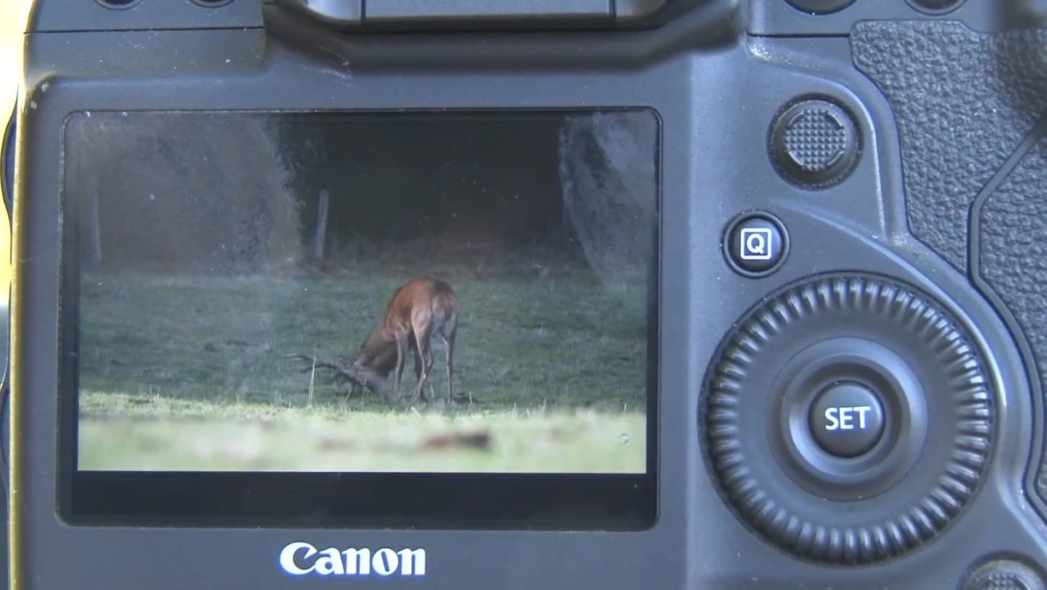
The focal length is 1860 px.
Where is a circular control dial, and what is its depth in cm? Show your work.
Pixel: (844, 392)
Opposite edges: (701, 411), (993, 425)
Apparent size = √((993 − 701)² + (425 − 411)²) = 292 px
Real size ≈ 3.4 cm
Distance from the camera = focal length × real size ÷ apparent size = 1860 × 3.4 ÷ 292 = 21.7 cm
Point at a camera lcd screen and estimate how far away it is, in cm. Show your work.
Pixel: (360, 306)
Opposite edges: (63, 310), (653, 302)
Apparent size = √((653 − 63)² + (310 − 302)²) = 590 px
Real size ≈ 7.1 cm
Distance from the camera = focal length × real size ÷ apparent size = 1860 × 7.1 ÷ 590 = 22.4 cm
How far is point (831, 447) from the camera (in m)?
0.216
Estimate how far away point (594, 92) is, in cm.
22.1
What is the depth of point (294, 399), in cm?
22.2
